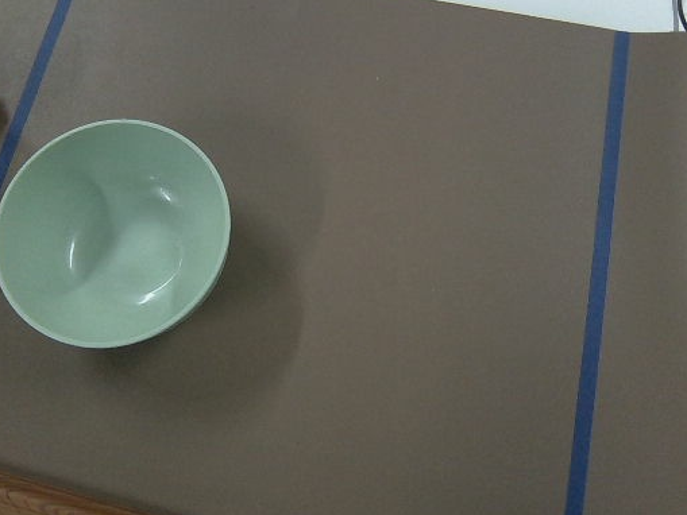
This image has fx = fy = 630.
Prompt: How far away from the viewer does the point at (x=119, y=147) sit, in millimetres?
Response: 381 mm.

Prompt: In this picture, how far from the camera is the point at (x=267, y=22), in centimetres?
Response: 45.3 cm.

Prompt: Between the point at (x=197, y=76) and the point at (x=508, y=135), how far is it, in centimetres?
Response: 21.9 cm.

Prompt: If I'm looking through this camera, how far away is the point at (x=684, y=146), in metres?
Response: 0.419 m.

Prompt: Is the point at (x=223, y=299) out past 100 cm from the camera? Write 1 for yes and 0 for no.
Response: 0

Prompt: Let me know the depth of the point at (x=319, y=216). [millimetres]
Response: 411 mm.

